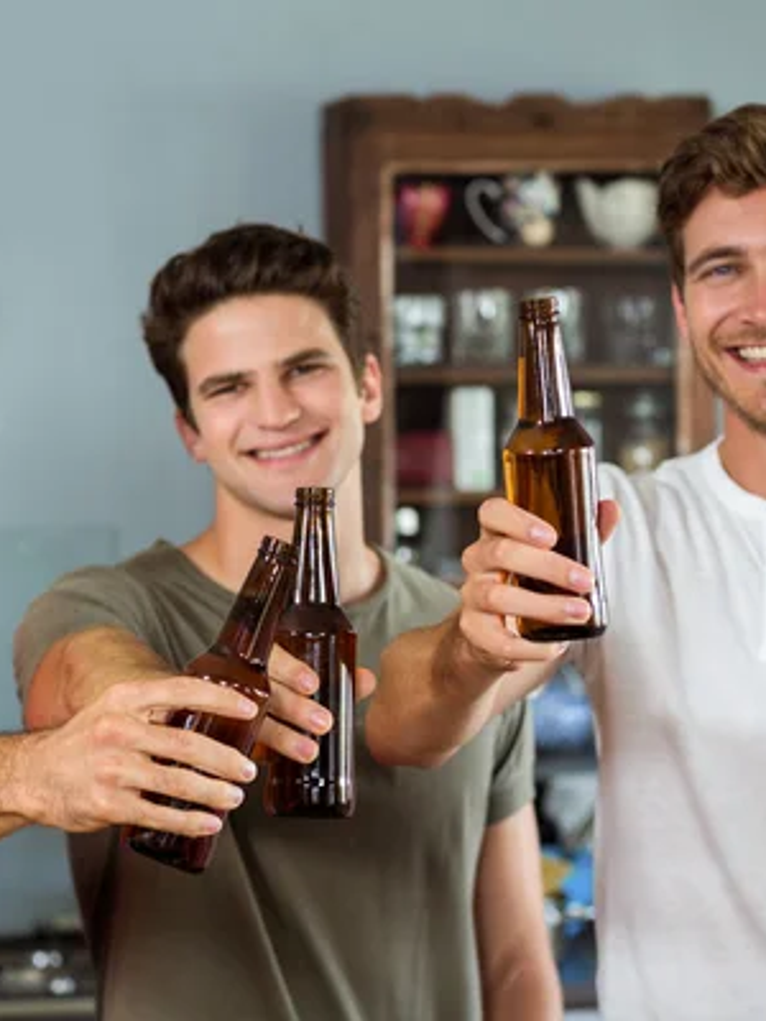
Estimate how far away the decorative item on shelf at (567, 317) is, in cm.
339.1
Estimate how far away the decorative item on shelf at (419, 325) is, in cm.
331.1
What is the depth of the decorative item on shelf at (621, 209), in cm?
333.8
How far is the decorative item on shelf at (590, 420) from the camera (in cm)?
338.2
